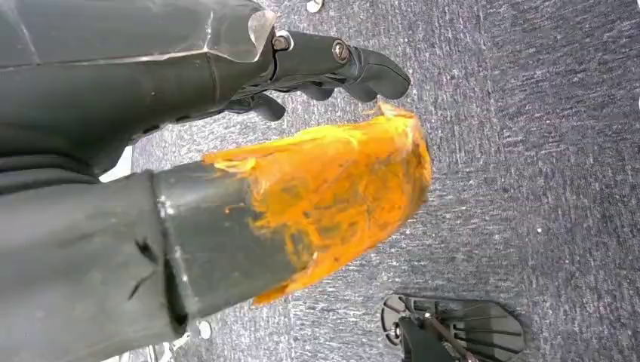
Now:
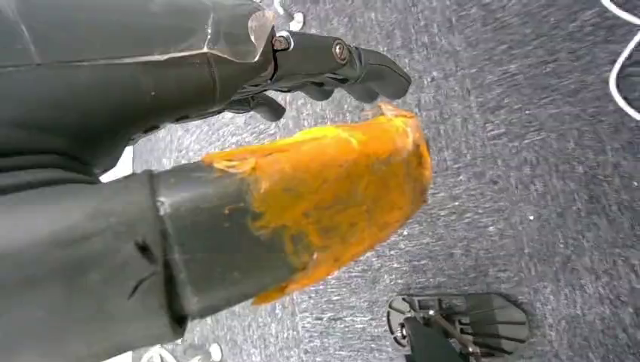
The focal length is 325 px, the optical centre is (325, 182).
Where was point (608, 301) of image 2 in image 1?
[608, 321]
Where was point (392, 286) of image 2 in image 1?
[389, 283]
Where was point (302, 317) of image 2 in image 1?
[294, 305]
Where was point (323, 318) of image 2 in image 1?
[316, 308]
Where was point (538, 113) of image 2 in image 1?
[559, 124]
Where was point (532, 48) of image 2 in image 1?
[561, 55]
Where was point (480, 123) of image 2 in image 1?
[497, 128]
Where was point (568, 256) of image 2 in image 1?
[572, 272]
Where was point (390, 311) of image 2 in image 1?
[385, 308]
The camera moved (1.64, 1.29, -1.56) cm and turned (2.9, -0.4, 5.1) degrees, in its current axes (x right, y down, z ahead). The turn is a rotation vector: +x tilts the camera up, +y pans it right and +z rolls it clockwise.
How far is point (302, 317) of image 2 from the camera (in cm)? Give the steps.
Same point in image 1: (294, 305)
Lens distortion: small
Without the rotation = (294, 305) rotated by (-2.9, 0.4, -5.1) degrees = (308, 326)
Shift in y = 326 - 317 = 9 px, too small to triangulate
Depth by eye ≈ 75.7 cm
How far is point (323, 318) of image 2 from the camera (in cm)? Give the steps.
Same point in image 1: (316, 308)
Lens distortion: small
Without the rotation = (316, 308) rotated by (-2.9, 0.4, -5.1) degrees = (330, 327)
Shift in y = 327 - 318 = 9 px, too small to triangulate
Depth by eye ≈ 72.3 cm
